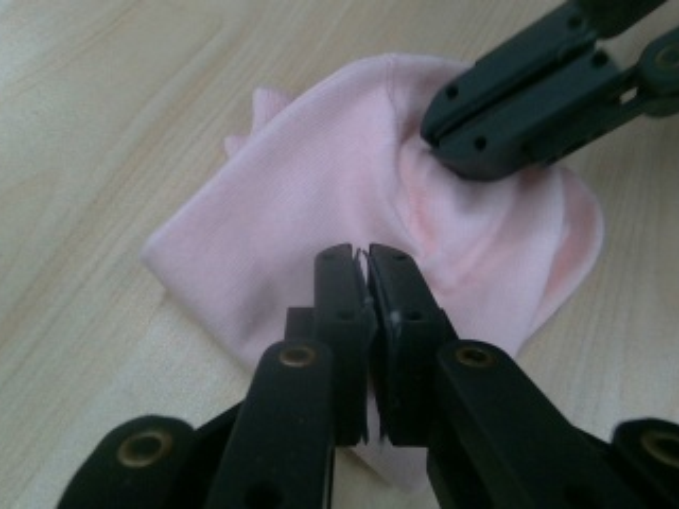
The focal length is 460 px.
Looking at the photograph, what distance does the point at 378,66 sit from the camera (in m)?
0.11

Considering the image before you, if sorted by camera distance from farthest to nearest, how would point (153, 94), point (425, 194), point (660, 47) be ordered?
point (153, 94) → point (425, 194) → point (660, 47)

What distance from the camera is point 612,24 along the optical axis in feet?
0.34

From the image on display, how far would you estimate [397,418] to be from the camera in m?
0.07

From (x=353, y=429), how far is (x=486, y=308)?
46 millimetres

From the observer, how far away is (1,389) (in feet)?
0.34

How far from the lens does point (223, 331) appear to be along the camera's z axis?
94 millimetres

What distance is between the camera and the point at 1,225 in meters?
0.12

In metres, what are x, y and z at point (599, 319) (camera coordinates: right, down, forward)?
(0.072, 0.018, 0.131)

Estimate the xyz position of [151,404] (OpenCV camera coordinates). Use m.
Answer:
(-0.045, 0.035, 0.107)

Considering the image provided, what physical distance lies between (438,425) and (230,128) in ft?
0.34

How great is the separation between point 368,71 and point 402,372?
0.222 feet

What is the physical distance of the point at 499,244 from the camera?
4.43 inches

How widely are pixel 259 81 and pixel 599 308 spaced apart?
121mm

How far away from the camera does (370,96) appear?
0.357 feet

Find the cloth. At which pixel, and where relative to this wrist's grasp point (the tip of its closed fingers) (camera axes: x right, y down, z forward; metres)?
[312,179], offset (-0.010, -0.024, -0.011)

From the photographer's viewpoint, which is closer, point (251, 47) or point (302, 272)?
point (302, 272)

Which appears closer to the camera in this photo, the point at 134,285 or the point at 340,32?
the point at 134,285
